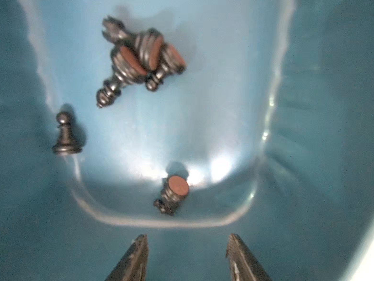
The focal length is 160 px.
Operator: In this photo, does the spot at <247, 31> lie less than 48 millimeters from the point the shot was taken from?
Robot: no
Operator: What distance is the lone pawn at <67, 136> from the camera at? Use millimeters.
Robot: About 112 millimeters from the camera.
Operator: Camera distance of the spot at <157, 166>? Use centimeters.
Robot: Close to 11.9 centimeters.
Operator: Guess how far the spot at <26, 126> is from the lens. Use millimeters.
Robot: Close to 111 millimeters.
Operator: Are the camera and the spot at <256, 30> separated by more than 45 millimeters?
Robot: yes
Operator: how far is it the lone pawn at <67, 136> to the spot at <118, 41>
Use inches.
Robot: I get 2.7 inches.
